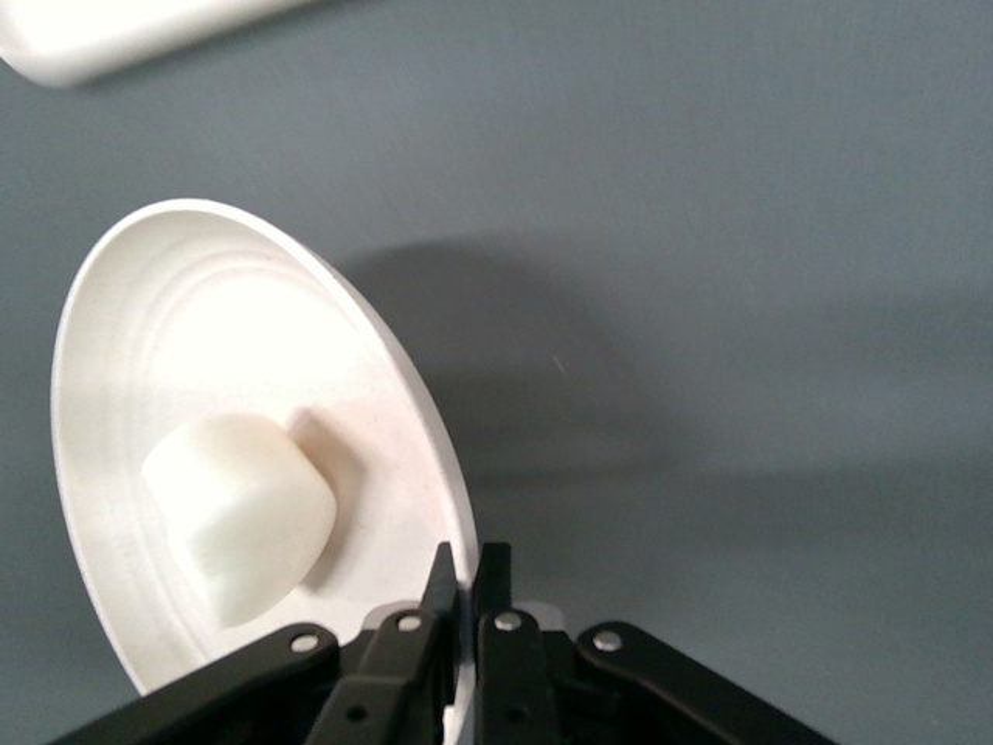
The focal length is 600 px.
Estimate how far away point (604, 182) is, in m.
0.240
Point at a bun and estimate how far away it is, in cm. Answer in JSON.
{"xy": [242, 512], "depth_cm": 18.2}
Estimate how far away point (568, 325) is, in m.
0.258
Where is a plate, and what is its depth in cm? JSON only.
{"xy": [110, 311], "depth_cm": 19.2}
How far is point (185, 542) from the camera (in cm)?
18.1
